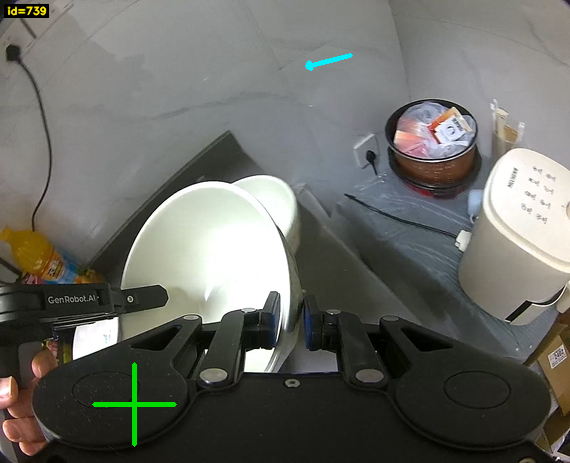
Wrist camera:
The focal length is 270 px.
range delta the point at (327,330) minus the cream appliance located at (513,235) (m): -0.138
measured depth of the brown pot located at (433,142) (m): 0.480
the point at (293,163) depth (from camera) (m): 0.628
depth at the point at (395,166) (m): 0.579
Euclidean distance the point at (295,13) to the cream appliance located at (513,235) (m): 0.537
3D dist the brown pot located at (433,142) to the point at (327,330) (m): 0.532
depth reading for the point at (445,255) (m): 0.473
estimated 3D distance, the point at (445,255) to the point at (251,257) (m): 0.448
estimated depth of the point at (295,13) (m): 0.388
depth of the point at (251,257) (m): 0.177
